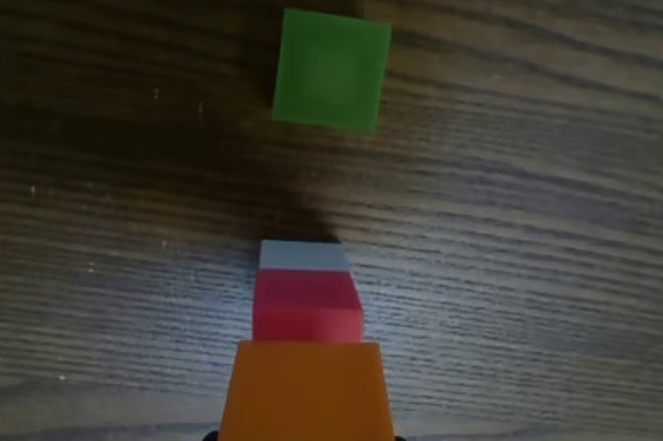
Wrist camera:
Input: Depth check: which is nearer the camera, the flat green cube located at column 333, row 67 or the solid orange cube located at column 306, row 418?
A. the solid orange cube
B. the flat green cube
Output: A. the solid orange cube
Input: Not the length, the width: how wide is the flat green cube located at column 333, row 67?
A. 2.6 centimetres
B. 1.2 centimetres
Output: A. 2.6 centimetres
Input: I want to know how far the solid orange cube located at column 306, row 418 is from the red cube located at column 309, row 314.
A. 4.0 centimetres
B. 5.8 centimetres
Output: A. 4.0 centimetres
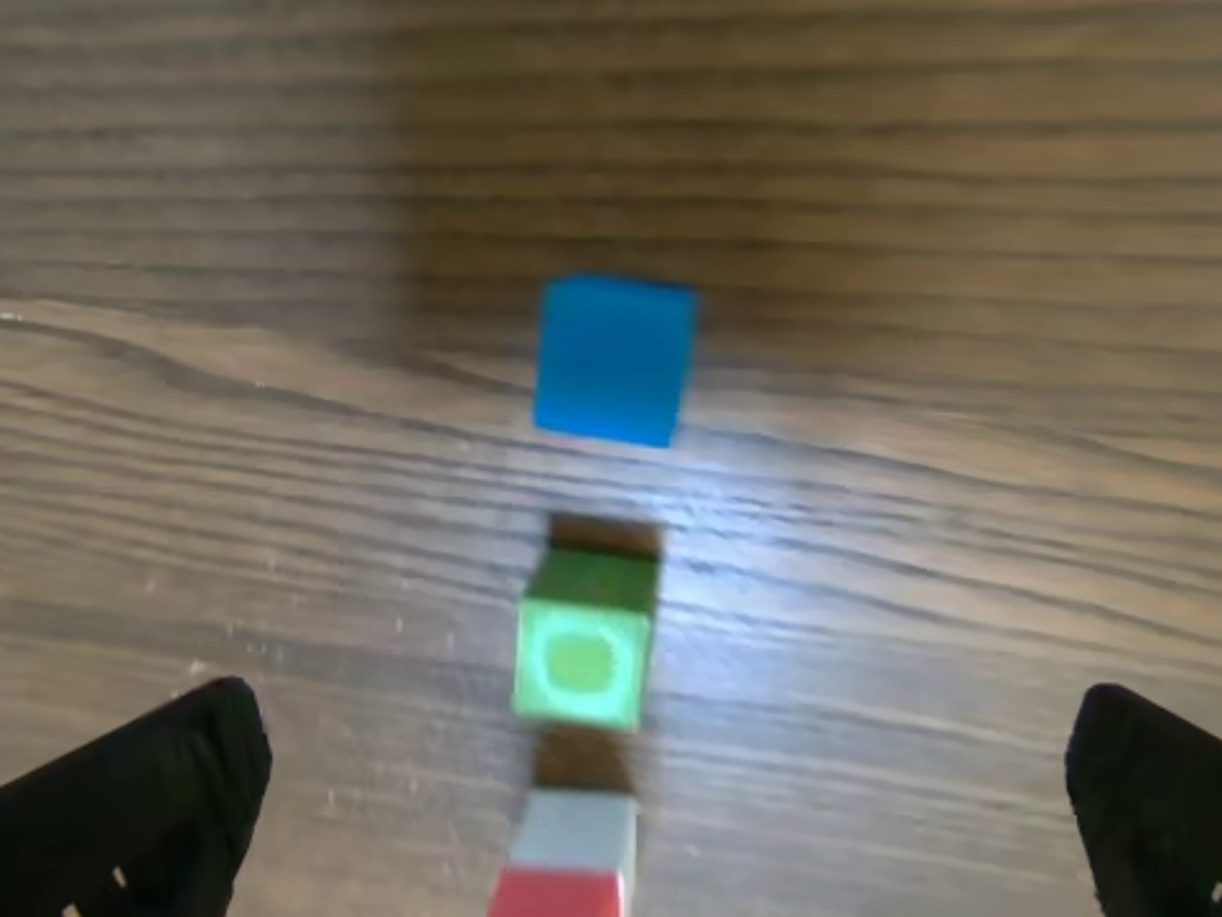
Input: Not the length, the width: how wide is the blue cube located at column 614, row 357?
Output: 2.7 centimetres
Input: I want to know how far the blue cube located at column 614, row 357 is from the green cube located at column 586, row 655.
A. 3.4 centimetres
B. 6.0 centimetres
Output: B. 6.0 centimetres
